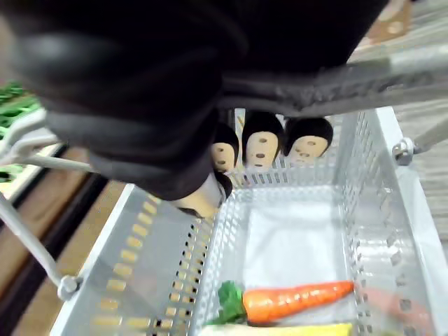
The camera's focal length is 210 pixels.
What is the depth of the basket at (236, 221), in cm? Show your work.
Real size ≈ 26.1 cm
Opposite edges: (108, 221), (432, 221)
Size in pixels = 432 - 108 = 324 px
Depth = focal length * real size / size in pixels = 210 * 26.1 / 324 = 16.9 cm
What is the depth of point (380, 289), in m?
0.172
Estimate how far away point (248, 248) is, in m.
0.336
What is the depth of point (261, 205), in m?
0.368
